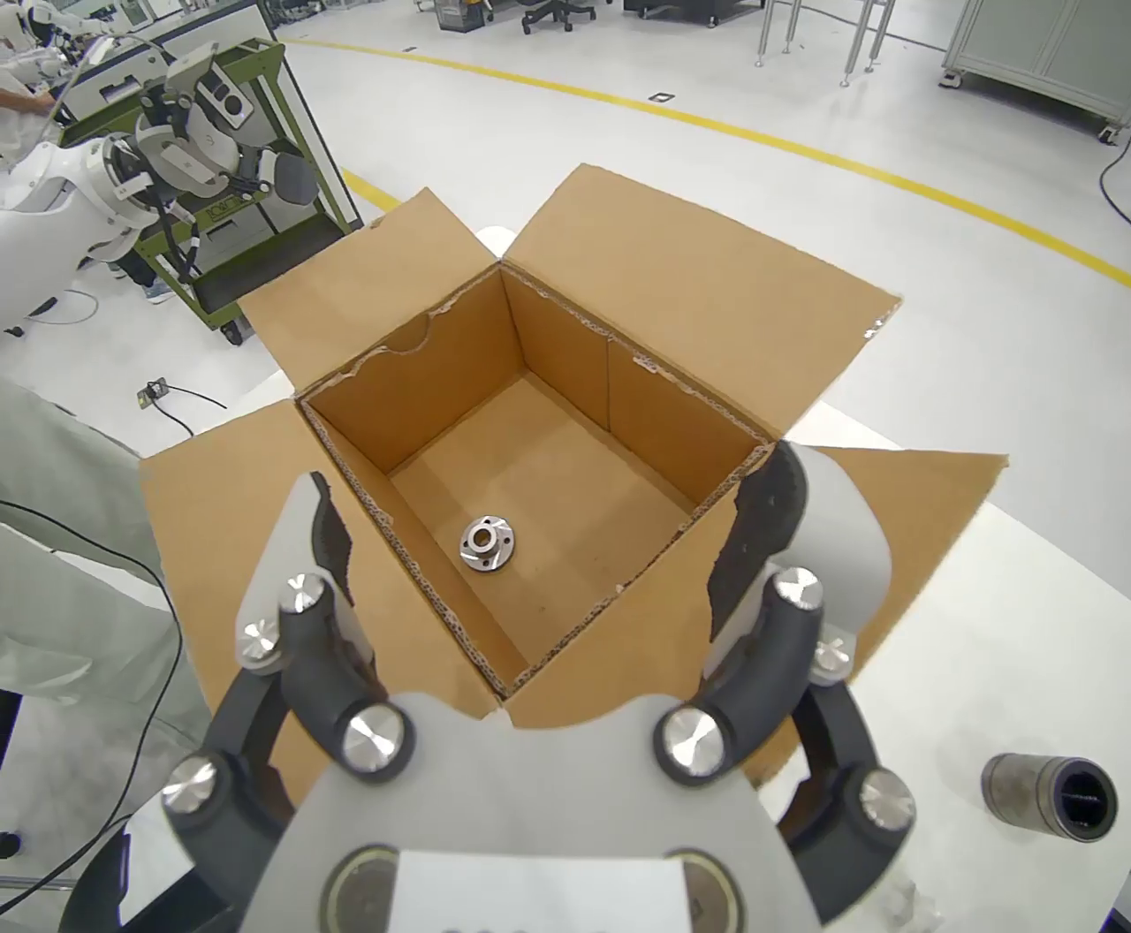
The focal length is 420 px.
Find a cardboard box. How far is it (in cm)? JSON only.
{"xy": [595, 387], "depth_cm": 42.3}
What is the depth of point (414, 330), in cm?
39.6
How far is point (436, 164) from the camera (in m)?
2.227
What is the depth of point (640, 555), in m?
0.403
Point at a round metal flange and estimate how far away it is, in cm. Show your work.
Location: (489, 539)
Opposite edges: (467, 563), (507, 523)
Apparent size = sqrt((507 - 467)^2 + (563 - 523)^2) = 57 px
Actual size: about 5.5 cm
Depth = focal length * actual size / apparent size = 420 * 5.5 / 57 = 40.5 cm
